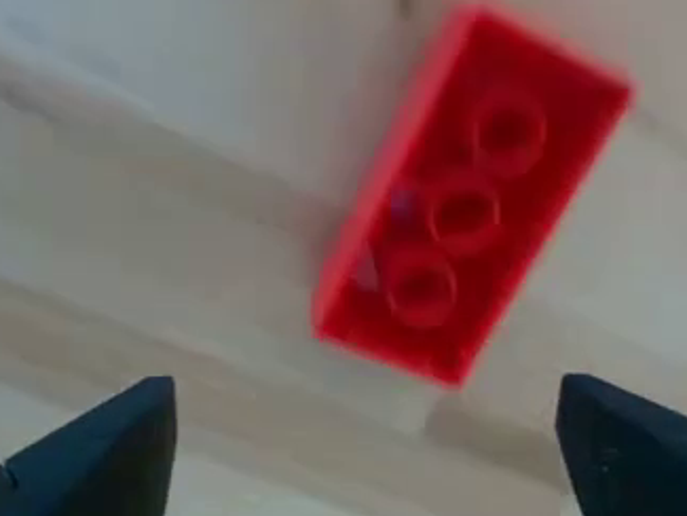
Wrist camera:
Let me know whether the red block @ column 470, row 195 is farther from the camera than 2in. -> yes
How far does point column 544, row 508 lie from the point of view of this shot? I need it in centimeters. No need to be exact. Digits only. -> 18
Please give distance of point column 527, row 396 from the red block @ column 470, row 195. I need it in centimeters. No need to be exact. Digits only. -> 6
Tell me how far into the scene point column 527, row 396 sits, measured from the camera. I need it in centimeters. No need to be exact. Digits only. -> 16
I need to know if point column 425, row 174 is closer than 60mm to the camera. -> no
